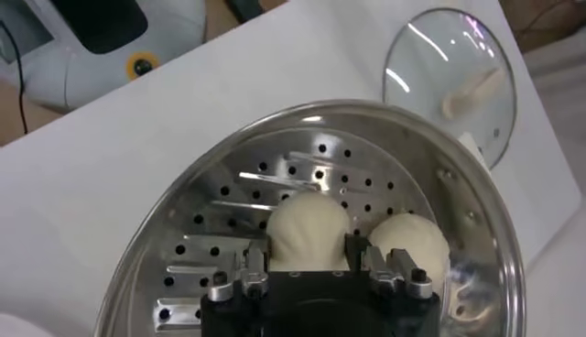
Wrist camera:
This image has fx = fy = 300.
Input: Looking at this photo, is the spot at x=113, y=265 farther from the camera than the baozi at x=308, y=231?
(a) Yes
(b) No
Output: a
